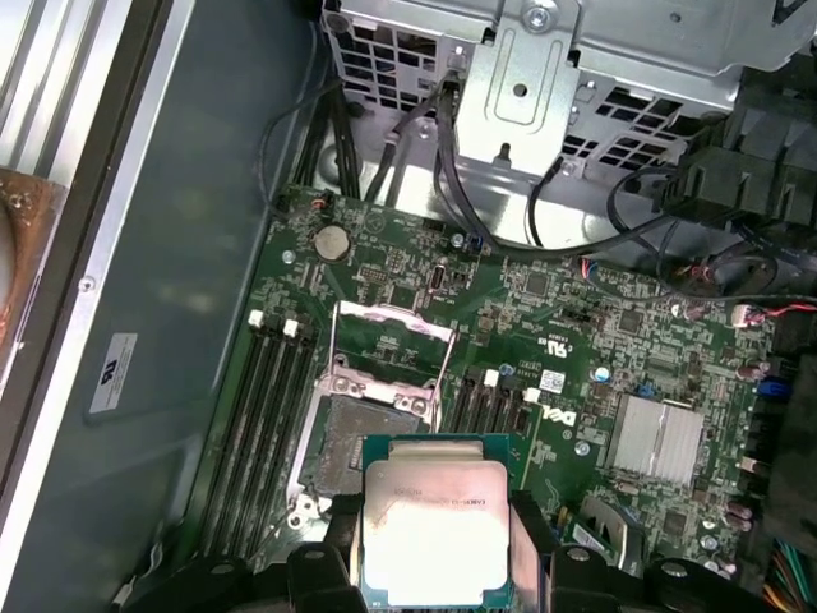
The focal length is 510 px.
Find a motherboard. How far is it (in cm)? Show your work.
Pixel: (622, 399)
Opposite edges: (228, 365), (737, 493)
Span in the image = sqrt((737 - 228)^2 + (493 - 365)^2) = 525 px
Actual span ≈ 30.3 cm
Distance from the camera = focal length * actual span / span in the image = 510 * 30.3 / 525 = 29.4 cm
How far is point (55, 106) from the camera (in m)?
0.334
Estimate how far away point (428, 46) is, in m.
0.241
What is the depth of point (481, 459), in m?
0.156
